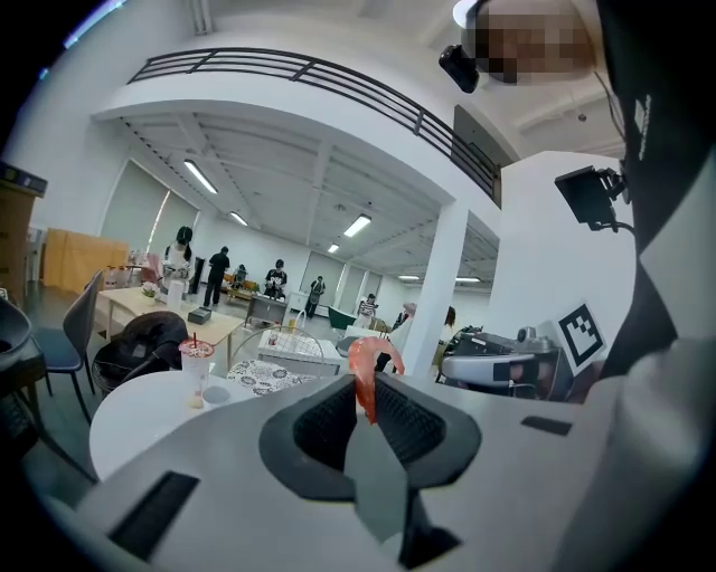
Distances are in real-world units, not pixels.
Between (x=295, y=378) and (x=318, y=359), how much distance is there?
0.41m

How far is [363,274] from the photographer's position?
5.04m

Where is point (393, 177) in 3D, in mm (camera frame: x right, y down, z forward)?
(401, -1365, 1819)

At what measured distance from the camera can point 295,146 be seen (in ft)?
5.38

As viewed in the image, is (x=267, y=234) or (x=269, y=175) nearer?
(x=269, y=175)

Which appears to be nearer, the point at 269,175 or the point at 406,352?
the point at 406,352

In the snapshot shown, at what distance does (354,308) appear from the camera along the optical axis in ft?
16.41

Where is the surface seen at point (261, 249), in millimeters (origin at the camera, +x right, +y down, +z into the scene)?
(-2986, -1180, 4598)

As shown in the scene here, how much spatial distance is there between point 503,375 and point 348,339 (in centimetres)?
233.7

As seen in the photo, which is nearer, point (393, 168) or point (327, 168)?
point (393, 168)

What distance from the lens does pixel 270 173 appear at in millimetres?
2289

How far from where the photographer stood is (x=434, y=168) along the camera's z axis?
1.41 metres

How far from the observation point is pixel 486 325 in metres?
1.82

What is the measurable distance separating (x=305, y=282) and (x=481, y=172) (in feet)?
15.71

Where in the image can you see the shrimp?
(364, 365)

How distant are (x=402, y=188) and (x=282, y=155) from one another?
1699 mm

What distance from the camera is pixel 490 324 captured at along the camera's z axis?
1.77m

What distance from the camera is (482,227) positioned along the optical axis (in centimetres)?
181.1
